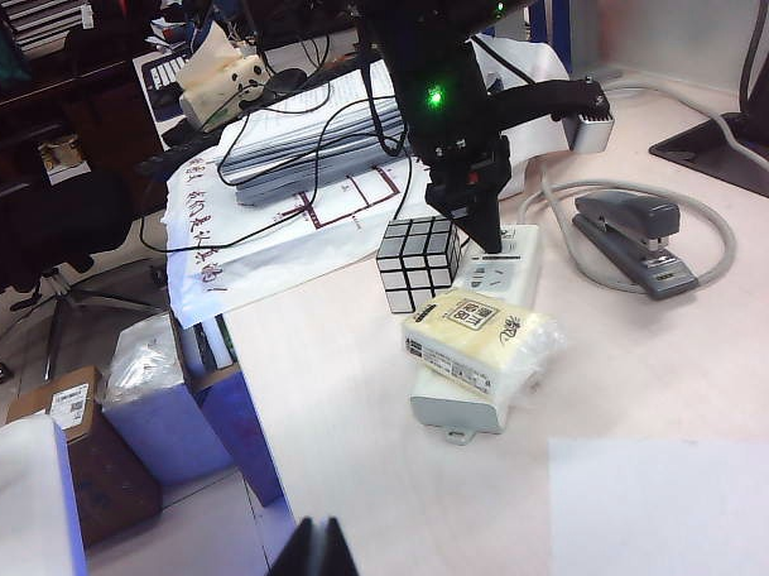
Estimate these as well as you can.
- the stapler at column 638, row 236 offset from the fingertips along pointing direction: 329 millimetres
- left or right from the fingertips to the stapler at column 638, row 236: right
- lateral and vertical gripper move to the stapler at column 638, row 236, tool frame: right by 198 millimetres and down by 100 millimetres
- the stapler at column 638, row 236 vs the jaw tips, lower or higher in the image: higher
